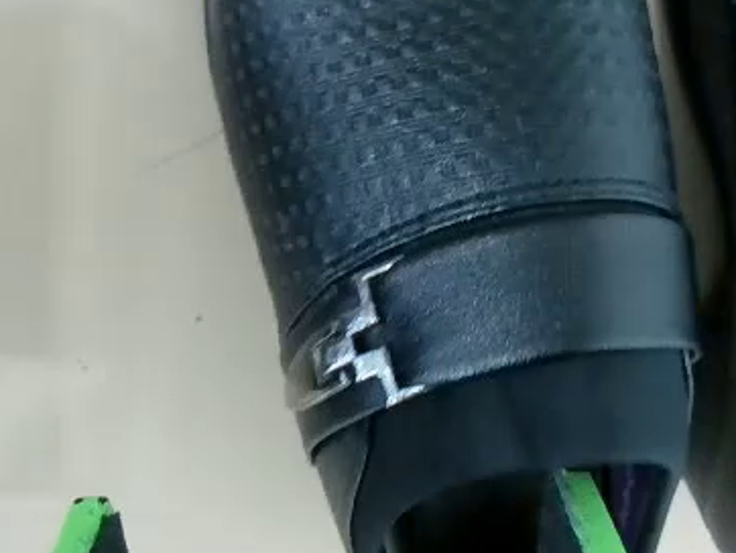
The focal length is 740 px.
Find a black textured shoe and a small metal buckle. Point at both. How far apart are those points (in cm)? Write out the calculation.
Black textured shoe: pixel (432, 57), depth ≈ 11.5 cm
Small metal buckle: pixel (336, 358), depth ≈ 12.5 cm
Offset across the image ≈ 5.2 cm
Depth offset = 12.5 − 11.5 = 1.0 cm
Distance = √(offset across the image² + depth offset²) = √(5.2² + 1.0²) = 5.3 cm
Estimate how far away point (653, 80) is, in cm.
12.2
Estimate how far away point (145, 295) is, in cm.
19.8
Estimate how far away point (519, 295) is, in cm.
11.3
